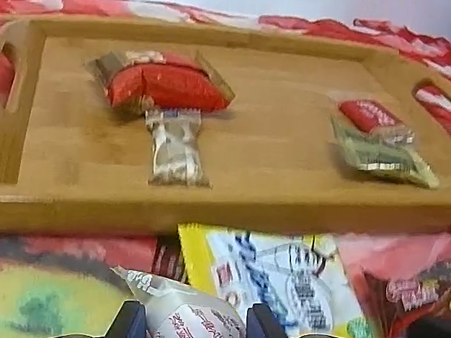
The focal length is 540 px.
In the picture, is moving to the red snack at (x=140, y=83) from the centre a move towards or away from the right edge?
away from
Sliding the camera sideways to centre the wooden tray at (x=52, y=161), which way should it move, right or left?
left
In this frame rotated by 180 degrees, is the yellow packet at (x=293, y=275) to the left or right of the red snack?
left
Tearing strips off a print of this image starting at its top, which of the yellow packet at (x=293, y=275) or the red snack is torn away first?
the red snack
